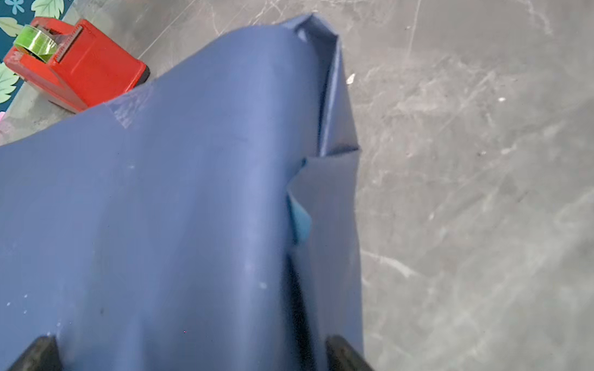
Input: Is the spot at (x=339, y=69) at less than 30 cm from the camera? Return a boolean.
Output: true
